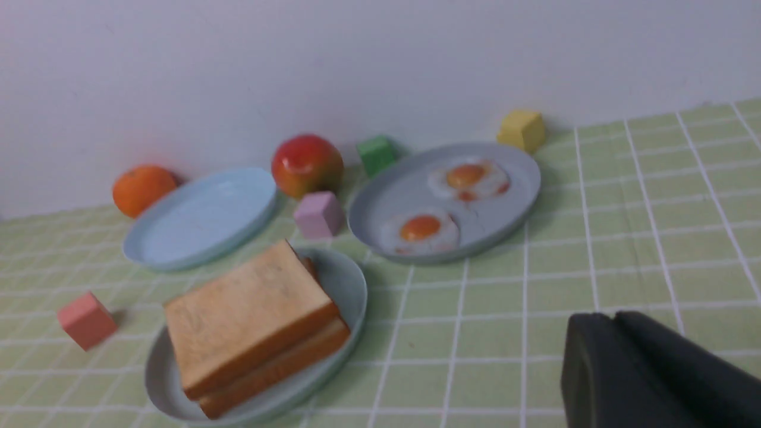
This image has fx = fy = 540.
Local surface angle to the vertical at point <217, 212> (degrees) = 90
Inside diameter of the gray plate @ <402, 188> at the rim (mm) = 178
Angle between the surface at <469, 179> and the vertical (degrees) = 84
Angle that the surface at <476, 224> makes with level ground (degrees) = 1
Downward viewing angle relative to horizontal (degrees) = 32
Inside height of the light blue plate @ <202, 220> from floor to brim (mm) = 17
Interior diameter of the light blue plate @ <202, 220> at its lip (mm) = 176
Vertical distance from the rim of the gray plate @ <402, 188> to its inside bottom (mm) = 16
